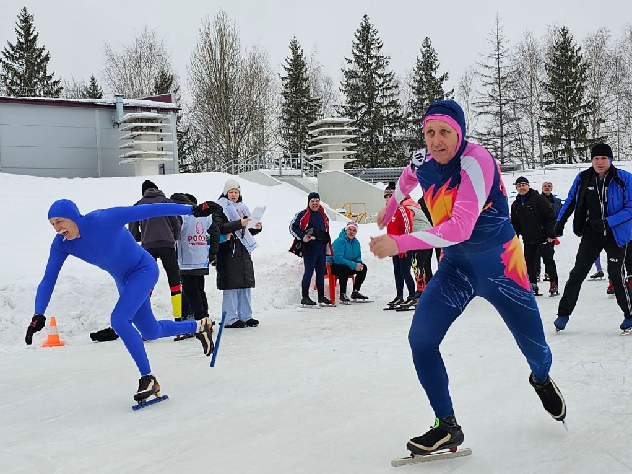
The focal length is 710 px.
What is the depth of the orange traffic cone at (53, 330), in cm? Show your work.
Endpoints: (53, 316), (53, 347)
Physical size ~ 37.3 cm
Size in pixels = 347 - 316 = 31 px
Depth = focal length * physical size / size in pixels = 710 * 37.3 / 31 = 854.3 cm
